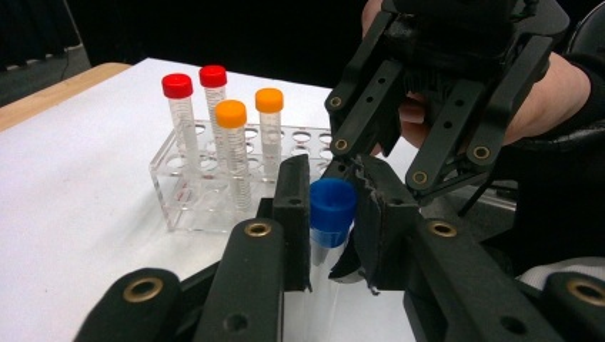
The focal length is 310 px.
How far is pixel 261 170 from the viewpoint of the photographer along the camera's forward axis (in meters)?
0.245

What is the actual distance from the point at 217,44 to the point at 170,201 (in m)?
0.947

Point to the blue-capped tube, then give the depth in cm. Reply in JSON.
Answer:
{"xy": [331, 214], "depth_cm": 9.3}

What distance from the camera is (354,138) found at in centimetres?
13.0

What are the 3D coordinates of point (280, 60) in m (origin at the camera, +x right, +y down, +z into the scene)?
(-0.071, -0.354, 0.987)

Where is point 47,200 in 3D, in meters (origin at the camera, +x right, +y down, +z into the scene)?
(-0.245, 0.028, 0.296)

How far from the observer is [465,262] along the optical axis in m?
0.059

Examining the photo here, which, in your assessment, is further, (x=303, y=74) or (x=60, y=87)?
(x=303, y=74)

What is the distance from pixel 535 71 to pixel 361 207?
0.284 ft

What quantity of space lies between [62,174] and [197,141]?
178 millimetres

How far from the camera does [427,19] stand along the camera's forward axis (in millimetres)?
133

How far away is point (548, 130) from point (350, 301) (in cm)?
18.0

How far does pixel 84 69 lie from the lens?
76.45 inches

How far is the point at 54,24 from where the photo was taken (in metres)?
2.001

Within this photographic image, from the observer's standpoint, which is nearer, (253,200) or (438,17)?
(438,17)

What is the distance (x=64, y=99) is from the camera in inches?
18.92

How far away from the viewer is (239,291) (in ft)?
0.174

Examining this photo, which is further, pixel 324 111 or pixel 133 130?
pixel 324 111
